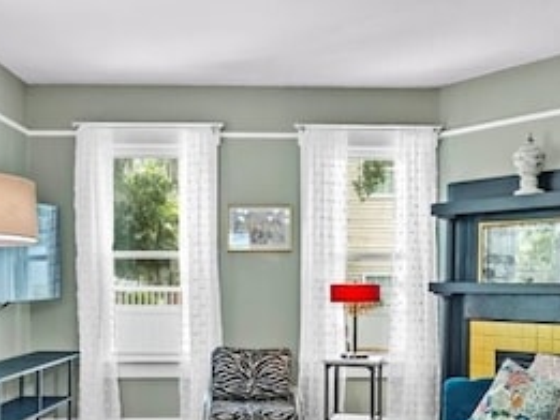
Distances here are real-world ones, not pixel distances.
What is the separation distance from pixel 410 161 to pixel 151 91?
2094 mm

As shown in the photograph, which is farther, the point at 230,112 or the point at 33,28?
the point at 230,112

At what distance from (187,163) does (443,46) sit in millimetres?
2044

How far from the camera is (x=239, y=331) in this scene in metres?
5.19

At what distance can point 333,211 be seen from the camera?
204 inches

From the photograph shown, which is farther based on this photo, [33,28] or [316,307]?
[316,307]

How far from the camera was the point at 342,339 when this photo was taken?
5089 millimetres

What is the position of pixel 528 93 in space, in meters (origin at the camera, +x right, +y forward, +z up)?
(1.76, 4.79, 0.81)

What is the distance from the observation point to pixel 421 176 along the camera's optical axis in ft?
17.0

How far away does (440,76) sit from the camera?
5.06 metres

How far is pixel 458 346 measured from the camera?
15.7 ft

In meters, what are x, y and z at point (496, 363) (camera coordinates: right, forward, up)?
(1.53, 4.59, -1.09)

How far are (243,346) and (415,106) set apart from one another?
7.62 feet

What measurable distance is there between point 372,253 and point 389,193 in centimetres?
49

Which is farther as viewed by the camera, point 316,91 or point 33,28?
point 316,91

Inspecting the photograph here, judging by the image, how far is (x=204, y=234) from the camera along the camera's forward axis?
5102mm

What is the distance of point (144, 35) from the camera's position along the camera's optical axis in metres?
4.28

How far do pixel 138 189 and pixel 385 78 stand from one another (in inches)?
81.4

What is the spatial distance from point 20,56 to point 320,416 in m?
3.32

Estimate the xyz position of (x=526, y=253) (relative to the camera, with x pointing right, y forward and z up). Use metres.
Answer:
(1.72, 4.62, -0.32)

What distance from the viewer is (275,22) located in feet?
13.3
